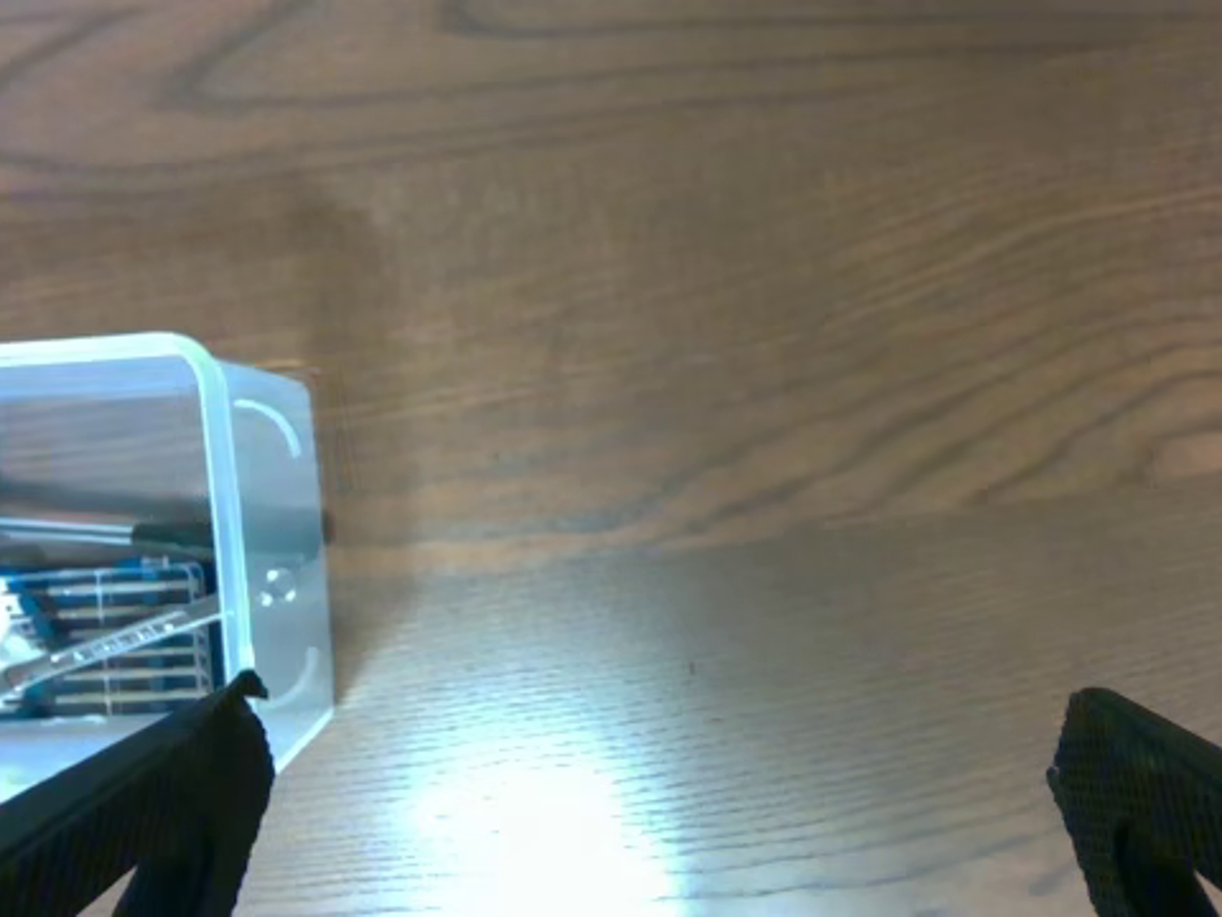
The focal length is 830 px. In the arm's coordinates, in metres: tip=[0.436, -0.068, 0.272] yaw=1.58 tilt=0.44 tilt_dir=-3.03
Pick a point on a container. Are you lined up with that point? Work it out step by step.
Container: at (120, 429)
Spot straight below the gripper: (688, 537)
Error right in the image ≈ -0.273 m
Error up in the image ≈ 0.049 m
Image right, in the arm's axes = (cos(yaw), sin(yaw)) = (cos(1.58), sin(1.58)) = (-0.009, 1.000)
Image up, in the arm's axes = (-sin(yaw), cos(yaw)) = (-1.000, -0.009)
Move = error right × image right + error up × image up = -0.273 × (-0.009, 1.000) + 0.049 × (-1.000, -0.009) = (-0.047, -0.273) m
New position = tip + move = (0.436, -0.068) + (-0.047, -0.273) = (0.389, -0.341) m
Distance to move = √((-0.047)² + (-0.273)²) = 0.277 m
Lined up (within 0.02 m)? 0.277 ≥ 0.02, so no
